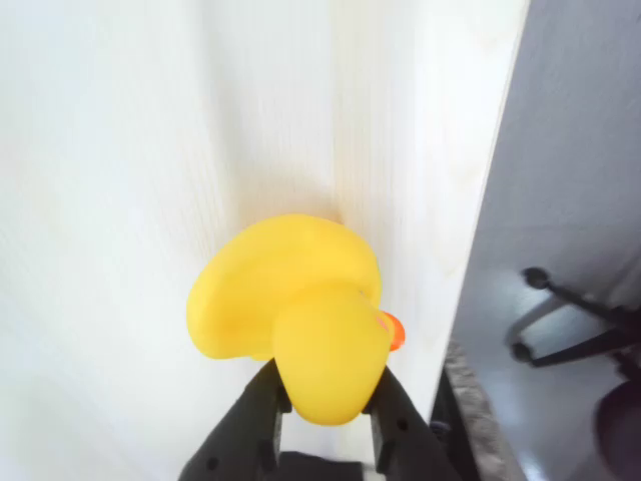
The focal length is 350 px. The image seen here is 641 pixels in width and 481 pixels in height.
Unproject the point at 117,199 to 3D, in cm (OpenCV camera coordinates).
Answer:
(-7.1, -2.6, 14.2)

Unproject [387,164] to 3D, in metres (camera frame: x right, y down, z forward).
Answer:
(0.039, -0.040, 0.142)

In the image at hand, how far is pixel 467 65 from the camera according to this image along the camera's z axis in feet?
0.43

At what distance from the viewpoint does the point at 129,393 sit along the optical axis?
17.6 centimetres

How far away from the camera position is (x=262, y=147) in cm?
13.8

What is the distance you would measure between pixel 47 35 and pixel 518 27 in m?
0.17

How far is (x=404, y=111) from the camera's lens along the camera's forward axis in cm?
13.5

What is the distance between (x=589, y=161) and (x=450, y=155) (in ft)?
3.21

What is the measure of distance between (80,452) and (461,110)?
249 millimetres

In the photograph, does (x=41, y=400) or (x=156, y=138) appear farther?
(x=41, y=400)

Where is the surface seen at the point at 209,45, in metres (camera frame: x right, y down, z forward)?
(-0.030, -0.078, 0.125)

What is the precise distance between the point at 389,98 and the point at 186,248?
10.2 centimetres

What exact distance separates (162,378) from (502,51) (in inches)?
7.94

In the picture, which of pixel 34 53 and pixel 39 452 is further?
pixel 39 452

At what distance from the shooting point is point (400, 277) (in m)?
0.16

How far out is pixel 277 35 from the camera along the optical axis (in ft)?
0.41

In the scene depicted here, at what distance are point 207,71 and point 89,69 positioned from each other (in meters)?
0.04

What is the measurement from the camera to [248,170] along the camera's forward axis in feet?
0.46

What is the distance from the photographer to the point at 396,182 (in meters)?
0.14

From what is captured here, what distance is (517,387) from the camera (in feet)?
3.61
